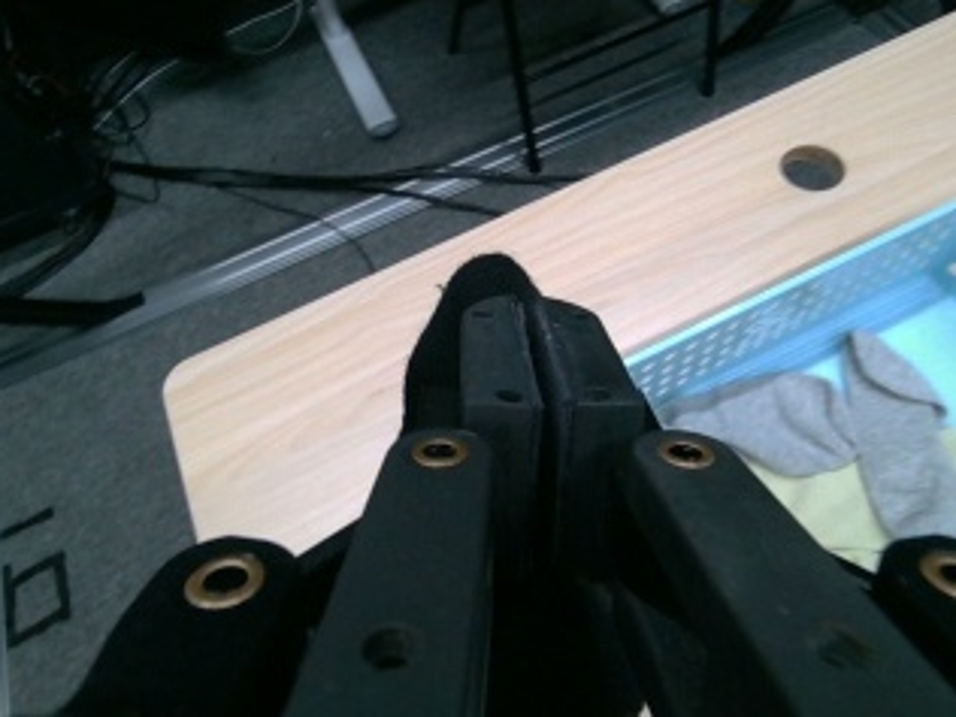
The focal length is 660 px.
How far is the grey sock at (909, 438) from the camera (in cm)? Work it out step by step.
True size ~ 5.0 cm
Edge pixels: (860, 459), (938, 426)
Apparent size = sqrt((938 - 860)**2 + (459 - 426)**2) = 85 px
Distance from the camera = focal length * true size / apparent size = 660 * 5.0 / 85 = 38.8 cm
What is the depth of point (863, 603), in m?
0.054
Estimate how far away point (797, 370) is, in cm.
45.4
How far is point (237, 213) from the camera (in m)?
1.444
